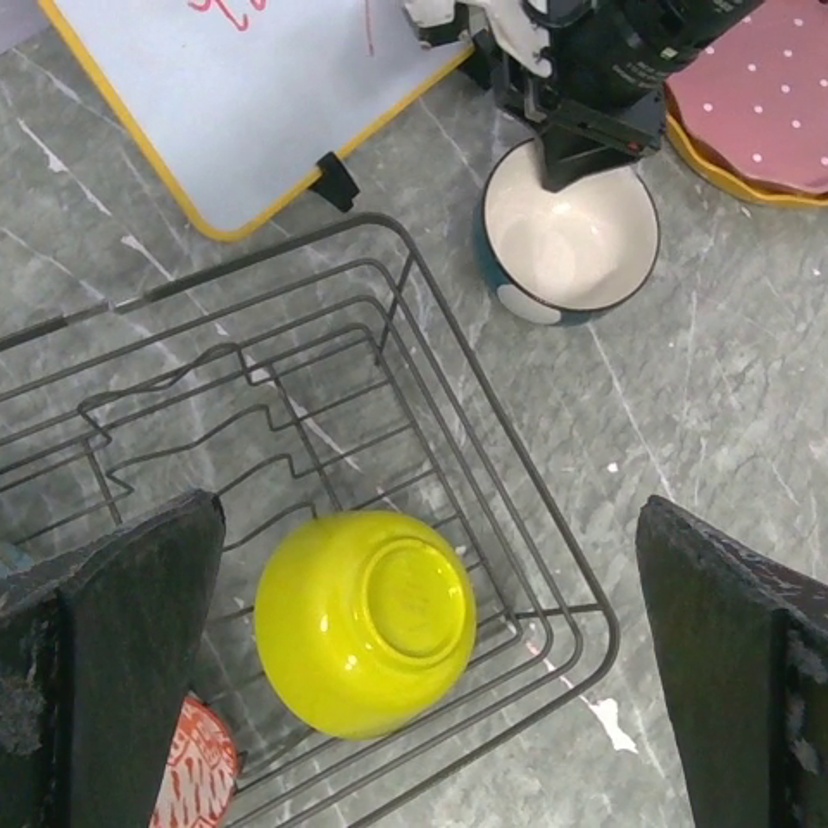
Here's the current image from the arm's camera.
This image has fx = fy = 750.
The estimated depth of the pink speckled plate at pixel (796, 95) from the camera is 55.0cm.
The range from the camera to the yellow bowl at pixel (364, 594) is 32.8cm.
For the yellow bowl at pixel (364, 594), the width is 10.3cm.
